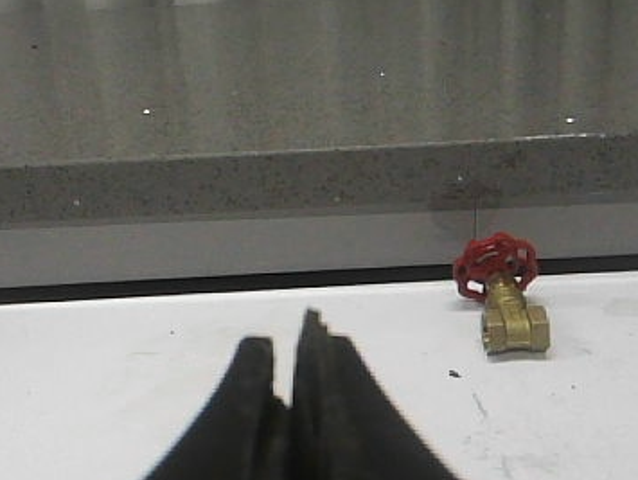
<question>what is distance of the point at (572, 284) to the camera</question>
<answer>Maybe 0.573 meters.</answer>
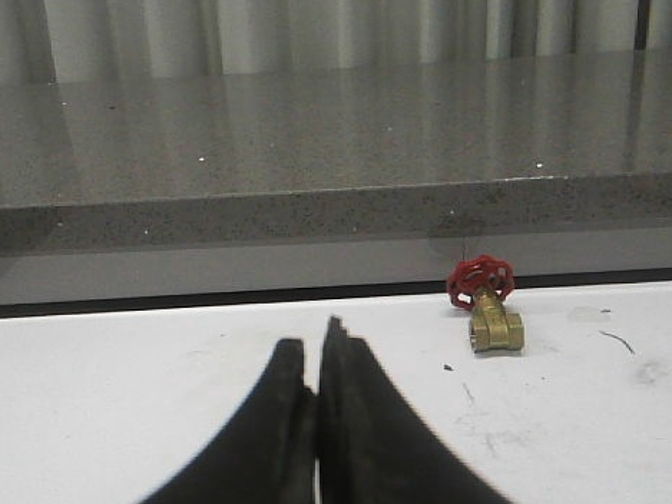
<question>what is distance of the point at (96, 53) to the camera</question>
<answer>Maybe 1.086 meters.</answer>
